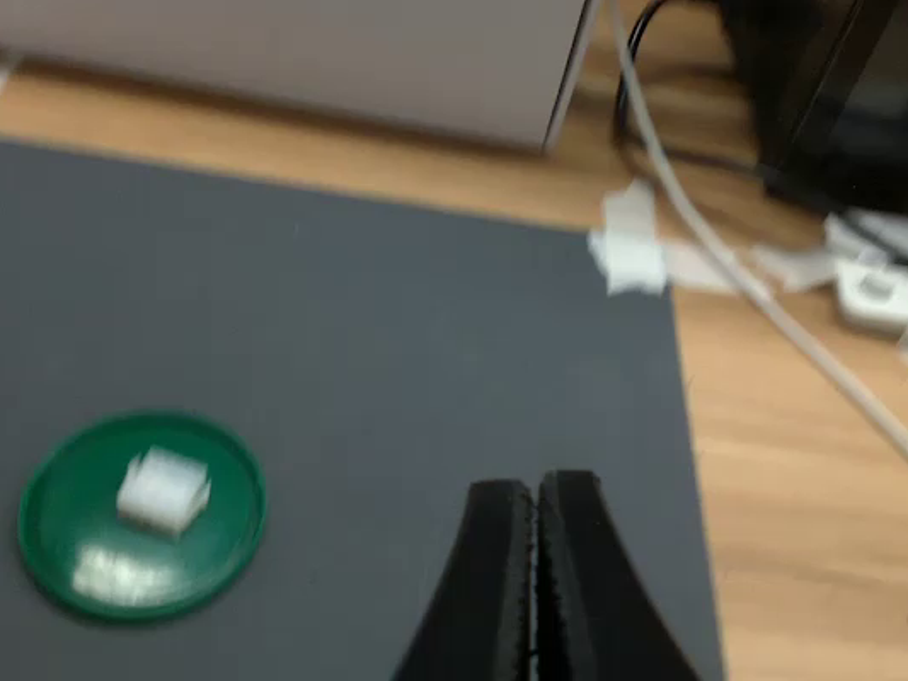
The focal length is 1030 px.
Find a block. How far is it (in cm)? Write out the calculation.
Location: (164, 487)
Endpoints: (125, 476), (205, 505)
Span in the image = √((205 - 125)² + (505 - 476)²) = 85 px
True span ≈ 3.2 cm
Depth = focal length × true span / span in the image = 1030 × 3.2 / 85 = 38.8 cm
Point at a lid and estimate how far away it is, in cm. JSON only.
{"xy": [60, 504], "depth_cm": 38.1}
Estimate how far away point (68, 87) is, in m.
0.555
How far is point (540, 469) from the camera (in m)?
0.434
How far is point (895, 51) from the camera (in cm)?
53.0
